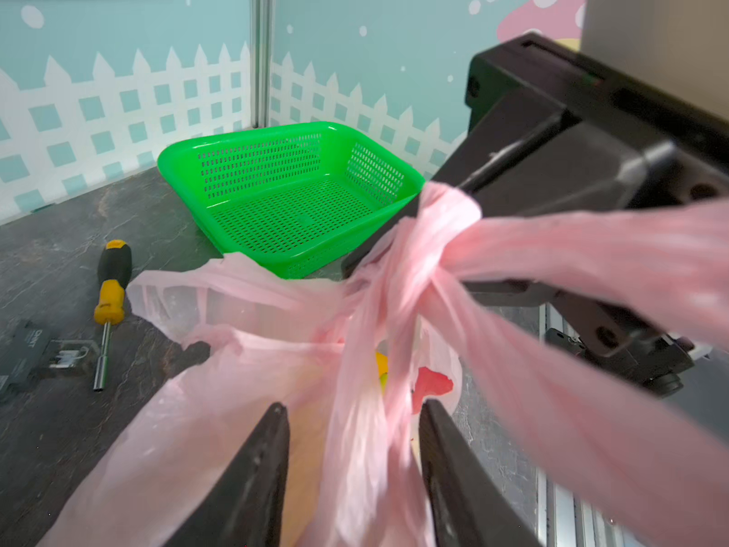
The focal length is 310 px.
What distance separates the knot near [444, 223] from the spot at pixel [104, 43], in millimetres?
approx 614 mm
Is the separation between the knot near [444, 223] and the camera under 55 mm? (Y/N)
N
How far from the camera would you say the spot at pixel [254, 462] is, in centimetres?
I'd say 7.1 cm.
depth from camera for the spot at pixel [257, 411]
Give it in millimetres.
Its depth is about 156 mm.
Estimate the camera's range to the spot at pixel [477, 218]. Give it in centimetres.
I'd estimate 8.6 cm.
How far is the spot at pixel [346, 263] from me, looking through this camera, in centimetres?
That's 10.8 cm.
